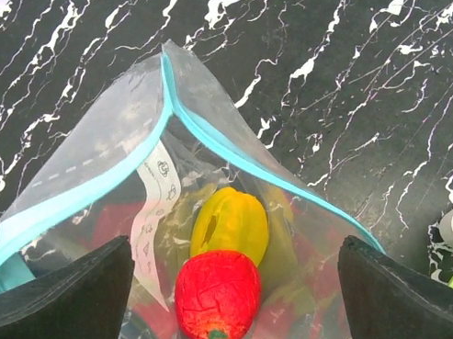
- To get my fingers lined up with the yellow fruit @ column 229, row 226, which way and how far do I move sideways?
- 0.005 m left
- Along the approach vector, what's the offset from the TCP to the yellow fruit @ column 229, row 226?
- around 0.099 m
